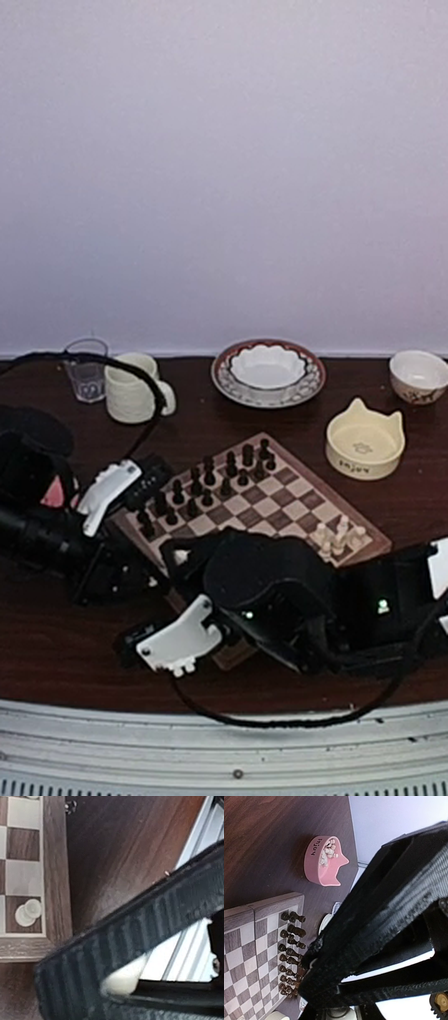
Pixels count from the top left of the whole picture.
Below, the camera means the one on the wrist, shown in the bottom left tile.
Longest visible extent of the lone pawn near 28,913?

1.0 inches.

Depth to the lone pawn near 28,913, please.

That's 9.3 inches.

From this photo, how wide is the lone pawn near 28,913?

I'd estimate 0.7 inches.

